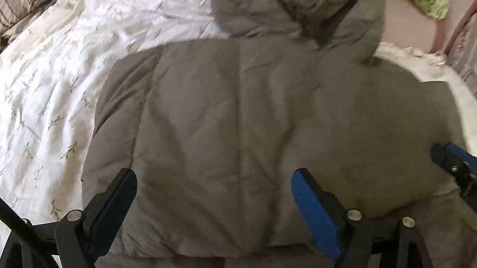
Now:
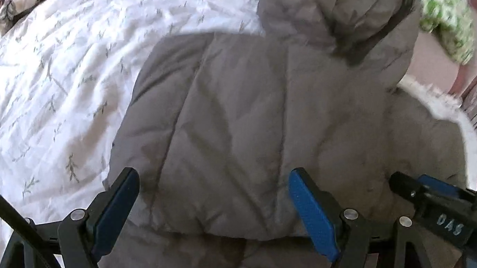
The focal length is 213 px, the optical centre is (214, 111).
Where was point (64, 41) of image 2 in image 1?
[31, 84]
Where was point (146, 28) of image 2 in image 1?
[104, 55]
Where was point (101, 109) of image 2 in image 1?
[72, 149]
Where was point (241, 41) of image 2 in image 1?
[190, 52]
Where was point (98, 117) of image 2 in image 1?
[70, 158]
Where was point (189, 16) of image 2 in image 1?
[146, 32]
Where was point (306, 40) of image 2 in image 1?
[266, 31]
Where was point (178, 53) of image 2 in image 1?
[128, 80]
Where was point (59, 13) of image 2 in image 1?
[23, 55]
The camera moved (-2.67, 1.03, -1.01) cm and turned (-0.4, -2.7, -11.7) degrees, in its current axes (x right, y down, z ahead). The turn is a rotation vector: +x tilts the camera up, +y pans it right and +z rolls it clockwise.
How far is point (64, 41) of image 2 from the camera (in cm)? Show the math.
In image 1: (31, 84)
Lens distortion: too large to triangulate
Estimated depth: about 27.5 cm
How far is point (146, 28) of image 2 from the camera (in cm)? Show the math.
In image 1: (104, 55)
Lens distortion: too large to triangulate
Estimated depth: about 30.3 cm
